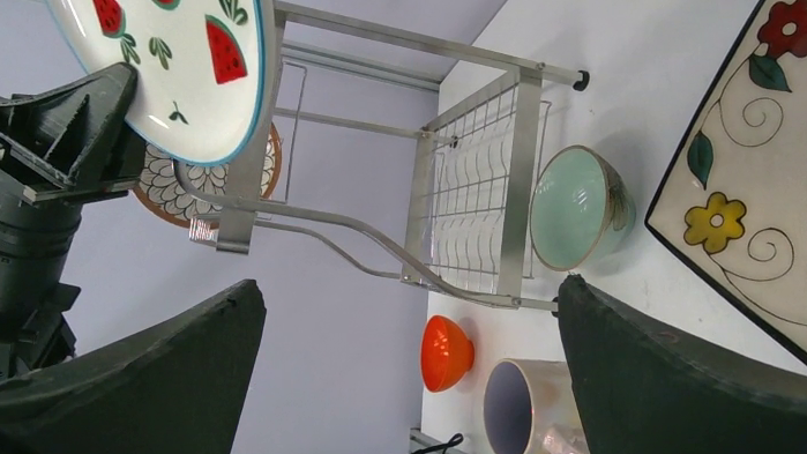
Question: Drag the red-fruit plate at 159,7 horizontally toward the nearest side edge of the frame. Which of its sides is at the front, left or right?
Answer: Left.

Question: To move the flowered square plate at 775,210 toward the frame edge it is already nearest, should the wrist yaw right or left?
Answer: Left.

